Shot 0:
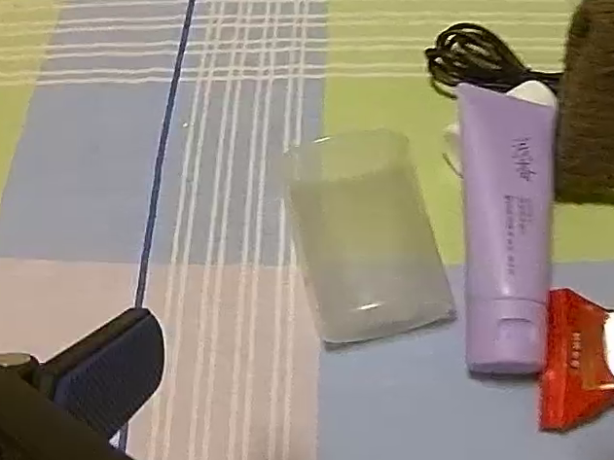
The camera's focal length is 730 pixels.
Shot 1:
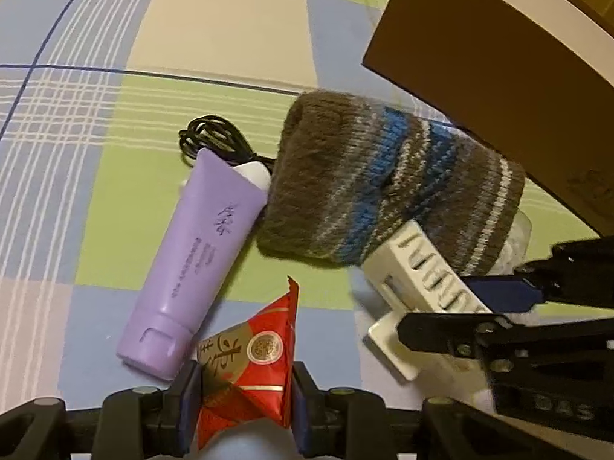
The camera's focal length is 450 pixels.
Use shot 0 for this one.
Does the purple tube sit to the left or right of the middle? right
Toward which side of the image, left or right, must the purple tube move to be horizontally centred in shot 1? right
